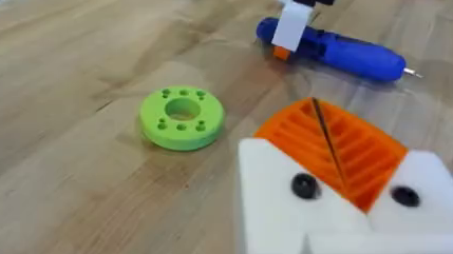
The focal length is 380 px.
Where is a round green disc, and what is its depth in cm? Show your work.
Location: (182, 109)
Edge pixels: (140, 118), (224, 118)
Size in the image = 224 - 140 = 84 px
Real size: about 8.6 cm
Depth = focal length * real size / size in the image = 380 * 8.6 / 84 = 38.9 cm
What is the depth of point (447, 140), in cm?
43.7
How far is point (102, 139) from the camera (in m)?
0.389
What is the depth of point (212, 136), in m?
0.394
